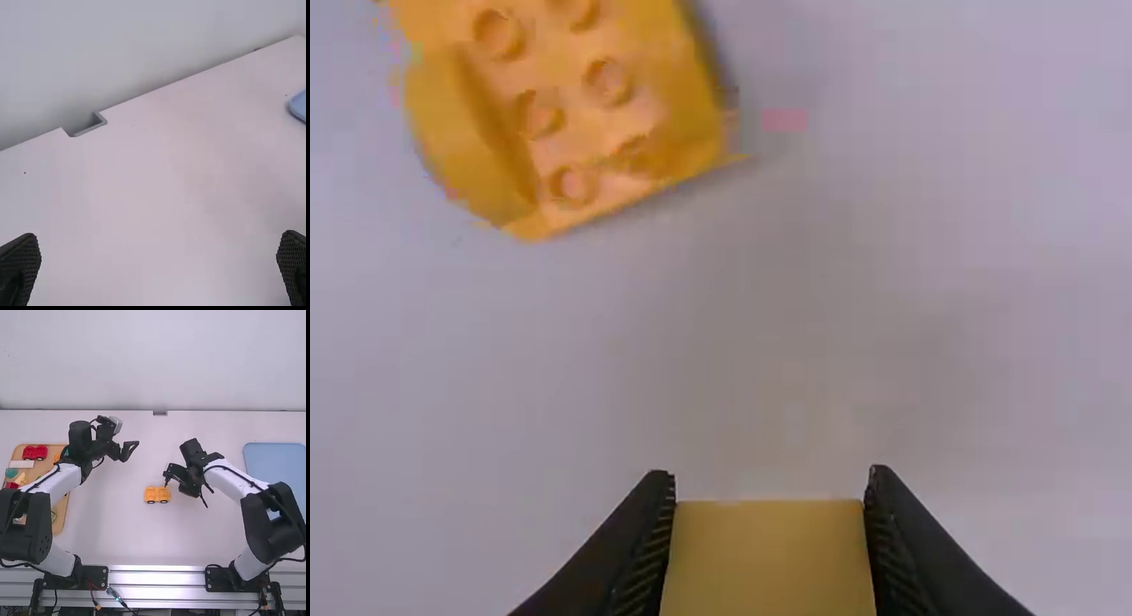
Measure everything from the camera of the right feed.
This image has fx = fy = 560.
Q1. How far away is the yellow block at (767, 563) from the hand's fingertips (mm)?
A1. ~13 mm.

